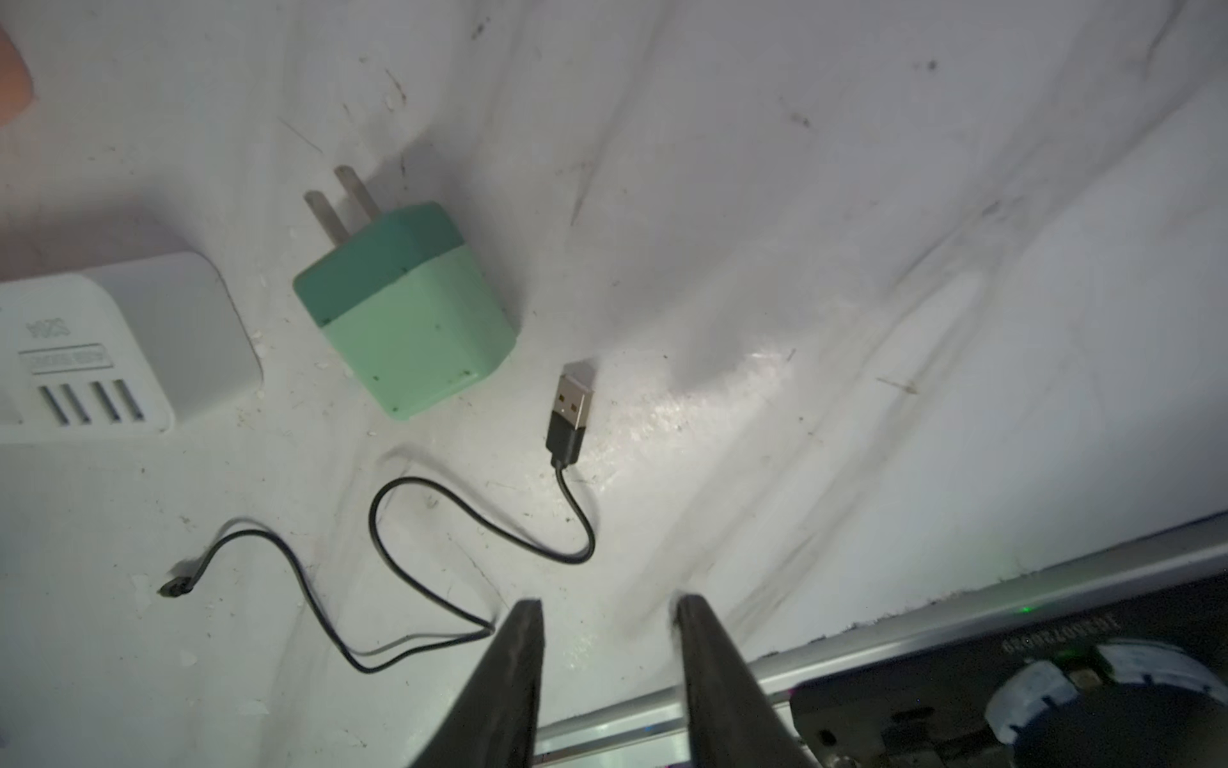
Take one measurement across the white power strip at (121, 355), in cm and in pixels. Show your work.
True size: about 5.0 cm
Edges: (106, 266), (135, 435)
Size in pixels = sqrt((135 - 106)^2 + (435 - 266)^2) = 171 px
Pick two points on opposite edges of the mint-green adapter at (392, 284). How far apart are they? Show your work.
True size: about 4.6 cm
Edges: (322, 331), (462, 239)
Size in pixels = sqrt((462 - 322)^2 + (331 - 239)^2) = 168 px
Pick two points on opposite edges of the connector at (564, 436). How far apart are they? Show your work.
True size: about 3.1 cm
Edges: (558, 467), (576, 380)
Size in pixels = sqrt((576 - 558)^2 + (467 - 380)^2) = 89 px
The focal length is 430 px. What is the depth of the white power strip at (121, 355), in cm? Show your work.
Distance = focal length * true size / size in pixels = 430 * 5.0 / 171 = 12.6 cm
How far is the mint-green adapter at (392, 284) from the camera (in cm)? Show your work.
Distance = focal length * true size / size in pixels = 430 * 4.6 / 168 = 11.8 cm
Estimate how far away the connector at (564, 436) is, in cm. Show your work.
Distance = focal length * true size / size in pixels = 430 * 3.1 / 89 = 15.0 cm
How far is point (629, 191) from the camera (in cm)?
12.0
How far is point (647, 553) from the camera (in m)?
0.17
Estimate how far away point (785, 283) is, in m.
0.12
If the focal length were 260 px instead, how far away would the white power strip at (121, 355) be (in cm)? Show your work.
Distance = focal length * true size / size in pixels = 260 * 5.0 / 171 = 7.6 cm
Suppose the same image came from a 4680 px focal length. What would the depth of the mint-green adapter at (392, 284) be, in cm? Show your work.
Distance = focal length * true size / size in pixels = 4680 * 4.6 / 168 = 128.1 cm
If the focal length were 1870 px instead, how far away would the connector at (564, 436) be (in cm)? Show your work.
Distance = focal length * true size / size in pixels = 1870 * 3.1 / 89 = 65.1 cm
